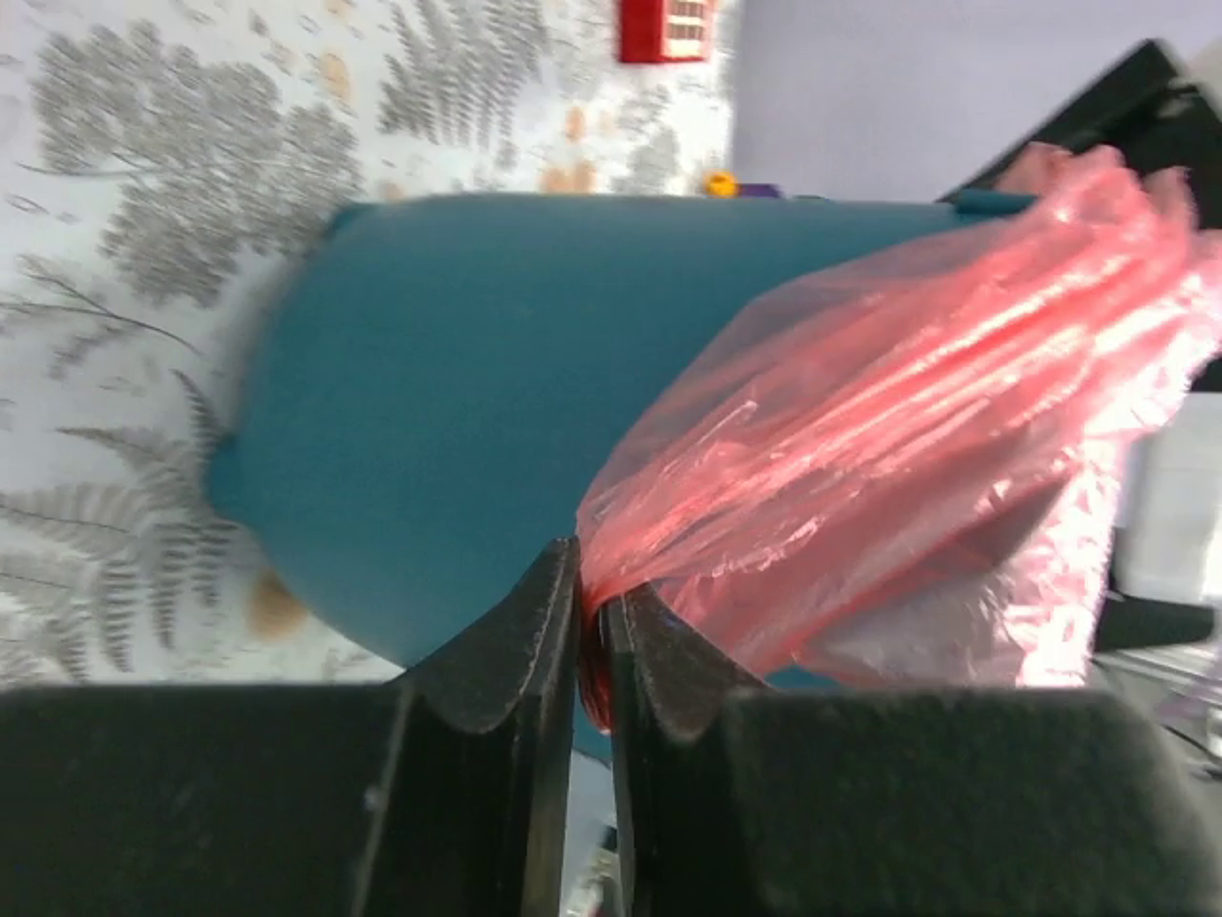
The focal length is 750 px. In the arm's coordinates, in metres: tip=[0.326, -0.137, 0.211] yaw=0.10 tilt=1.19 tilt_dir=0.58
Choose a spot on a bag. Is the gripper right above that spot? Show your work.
Bag: at (867, 495)
Where the gripper would land: (7, 409)
Gap right in the image ≈ 0.027 m
Gap up in the image ≈ 0.010 m (measured in the arm's xy plane; from this camera angle, the point appears below the landing spot)
Image right, in the arm's axes = (cos(yaw), sin(yaw)) = (cos(0.10), sin(0.10)) = (0.995, 0.100)
Image up, in the arm's axes = (-sin(yaw), cos(yaw)) = (-0.100, 0.995)
Move = gap right * image right + gap up * image up = 0.027 * (0.995, 0.100) + 0.010 * (-0.100, 0.995) = (0.026, 0.013) m
New position = tip + move = (0.326, -0.137) + (0.026, 0.013) = (0.352, -0.124) m
Distance to move = sqrt(0.026^2 + 0.013^2) = 0.029 m
Lined up (within 0.02 m)? 0.029 >= 0.02, so no
